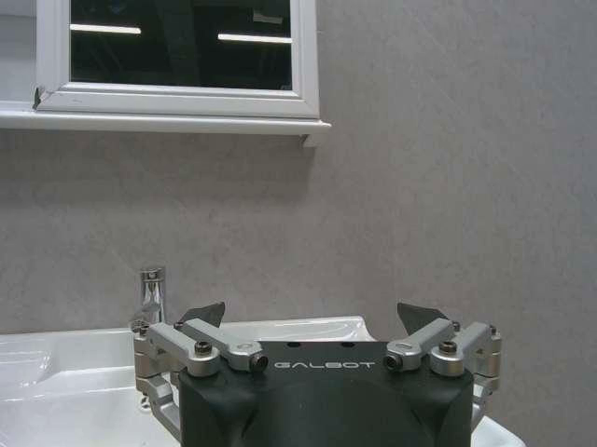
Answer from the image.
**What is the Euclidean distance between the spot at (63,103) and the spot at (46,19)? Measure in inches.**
5.9

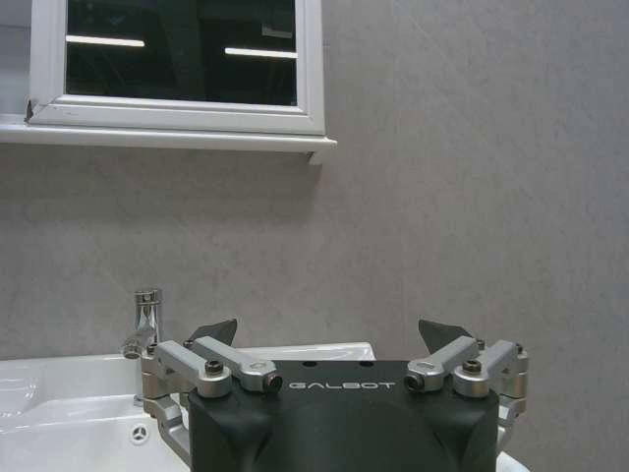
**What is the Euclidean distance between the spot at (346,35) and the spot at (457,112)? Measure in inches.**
11.7

